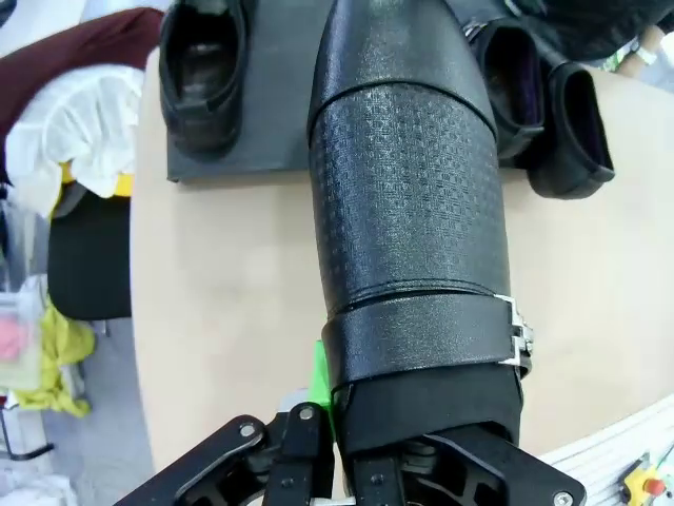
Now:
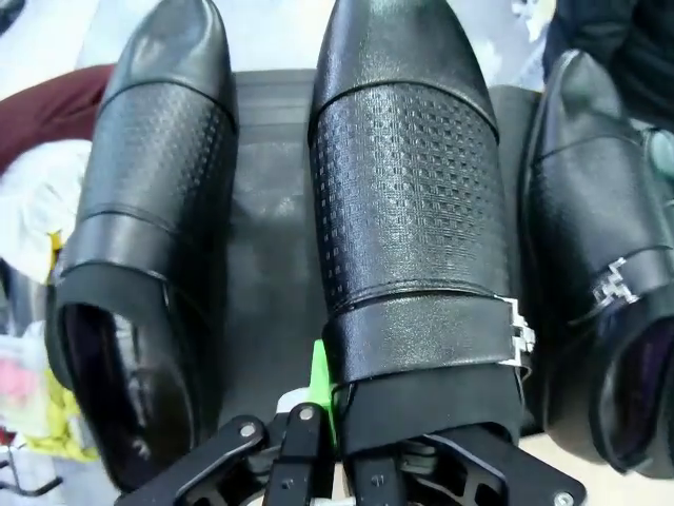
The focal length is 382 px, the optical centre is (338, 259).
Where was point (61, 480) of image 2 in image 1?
[52, 446]
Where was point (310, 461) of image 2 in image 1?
on the gripper
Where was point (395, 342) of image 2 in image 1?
moved
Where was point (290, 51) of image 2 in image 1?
hidden
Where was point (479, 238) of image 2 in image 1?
moved
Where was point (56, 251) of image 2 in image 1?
[65, 185]
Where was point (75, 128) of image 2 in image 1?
[104, 53]
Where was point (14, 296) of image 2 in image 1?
[10, 255]
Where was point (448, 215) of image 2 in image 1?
moved
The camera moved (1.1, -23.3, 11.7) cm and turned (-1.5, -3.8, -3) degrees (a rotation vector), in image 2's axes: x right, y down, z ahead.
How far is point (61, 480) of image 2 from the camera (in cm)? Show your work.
Match in image 1: (52, 446)
Lens distortion: too large to triangulate
Depth by eye ≈ 105.8 cm
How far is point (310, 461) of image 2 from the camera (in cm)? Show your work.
Match in image 1: it moves with the camera, so can't triangulate
Depth by eye ≈ 8.7 cm
